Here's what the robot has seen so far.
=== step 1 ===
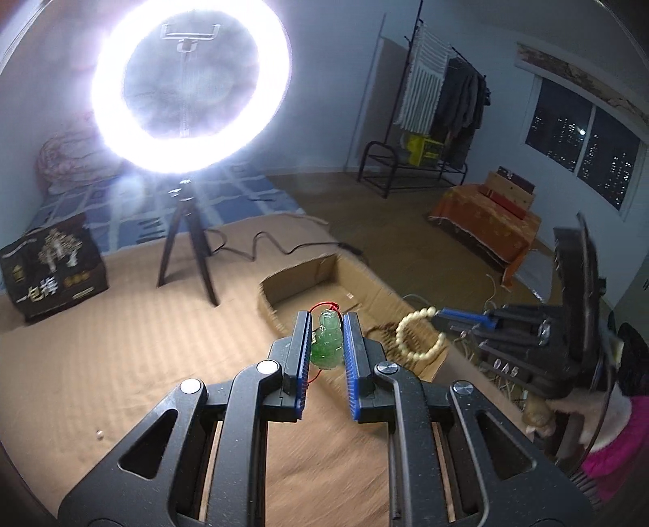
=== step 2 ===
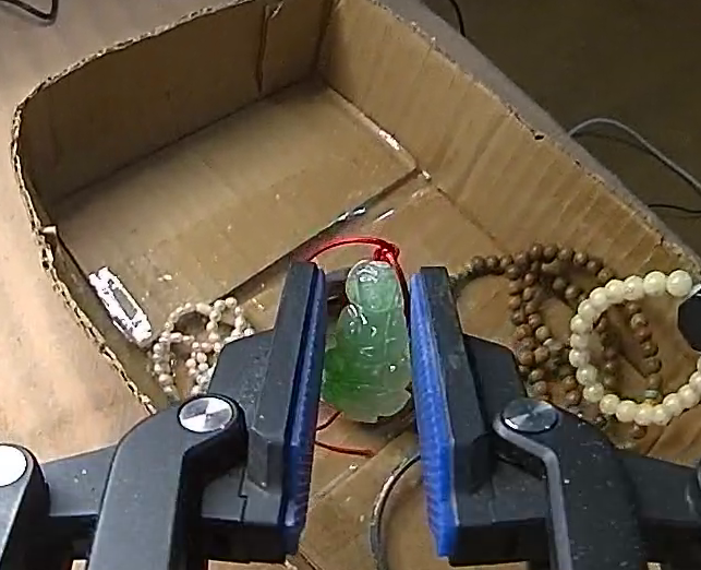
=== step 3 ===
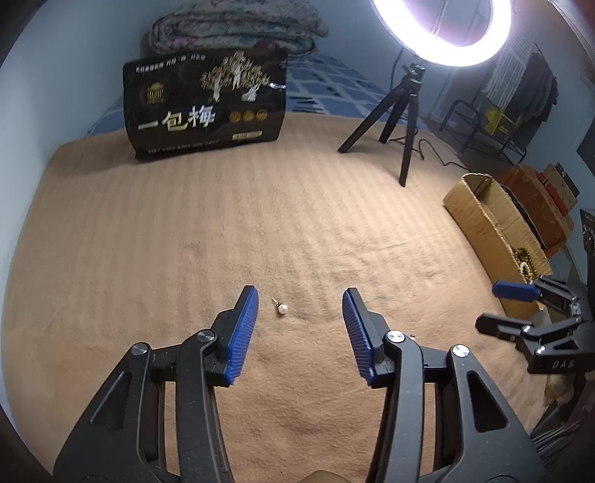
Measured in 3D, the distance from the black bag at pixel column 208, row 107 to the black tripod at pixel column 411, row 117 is 30.1 centimeters.
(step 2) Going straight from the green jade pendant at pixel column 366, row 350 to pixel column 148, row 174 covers 19.4 centimeters.
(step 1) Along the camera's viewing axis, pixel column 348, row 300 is 43.1 centimeters out.
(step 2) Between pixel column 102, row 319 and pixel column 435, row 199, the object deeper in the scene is pixel column 435, row 199.
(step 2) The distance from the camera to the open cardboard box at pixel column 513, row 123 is 25.8 centimeters.
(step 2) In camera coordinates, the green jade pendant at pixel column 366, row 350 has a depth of 11.7 centimeters.
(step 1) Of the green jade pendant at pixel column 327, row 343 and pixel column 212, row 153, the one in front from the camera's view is the green jade pendant at pixel column 327, row 343.
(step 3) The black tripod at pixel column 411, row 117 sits 29.2 centimeters from the camera.
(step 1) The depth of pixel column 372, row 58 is 154.2 centimeters.
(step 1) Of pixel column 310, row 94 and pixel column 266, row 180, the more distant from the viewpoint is pixel column 310, row 94.
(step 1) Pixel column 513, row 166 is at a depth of 221.3 centimeters.
